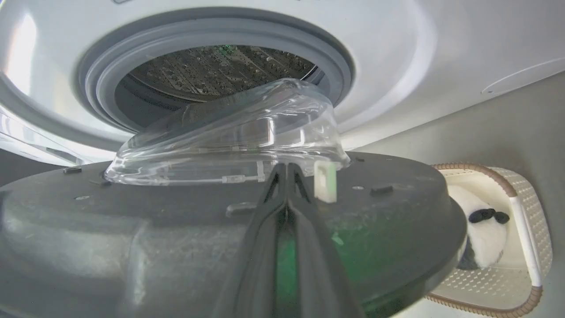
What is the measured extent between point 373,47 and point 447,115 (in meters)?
0.39

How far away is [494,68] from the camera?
9.89 inches

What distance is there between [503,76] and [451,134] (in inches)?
8.45

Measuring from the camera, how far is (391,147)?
61.8cm

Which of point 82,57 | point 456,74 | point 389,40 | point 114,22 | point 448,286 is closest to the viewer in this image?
point 114,22

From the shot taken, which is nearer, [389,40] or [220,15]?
[220,15]

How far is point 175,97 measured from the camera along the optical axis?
1.315 feet

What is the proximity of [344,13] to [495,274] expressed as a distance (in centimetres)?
51.8

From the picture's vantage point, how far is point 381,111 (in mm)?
355

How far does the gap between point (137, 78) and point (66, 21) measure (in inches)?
8.97

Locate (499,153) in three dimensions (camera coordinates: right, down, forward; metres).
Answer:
(0.414, -0.005, 0.396)

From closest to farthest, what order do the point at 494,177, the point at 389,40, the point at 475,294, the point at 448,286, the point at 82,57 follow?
the point at 82,57, the point at 389,40, the point at 494,177, the point at 475,294, the point at 448,286

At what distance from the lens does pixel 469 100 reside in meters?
0.37

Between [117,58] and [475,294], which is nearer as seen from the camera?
[117,58]

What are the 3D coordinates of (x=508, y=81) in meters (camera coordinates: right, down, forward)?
(0.333, -0.110, 0.303)

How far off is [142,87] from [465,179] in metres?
0.60

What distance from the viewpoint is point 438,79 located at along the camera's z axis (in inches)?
10.22

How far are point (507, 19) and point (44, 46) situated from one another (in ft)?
1.15

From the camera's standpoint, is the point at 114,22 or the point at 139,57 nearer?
the point at 114,22

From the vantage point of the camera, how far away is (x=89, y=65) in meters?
0.17

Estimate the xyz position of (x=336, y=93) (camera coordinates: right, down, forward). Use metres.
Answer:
(0.074, -0.085, 0.294)

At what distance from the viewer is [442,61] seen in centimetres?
21.5

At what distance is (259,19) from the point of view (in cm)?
16.0
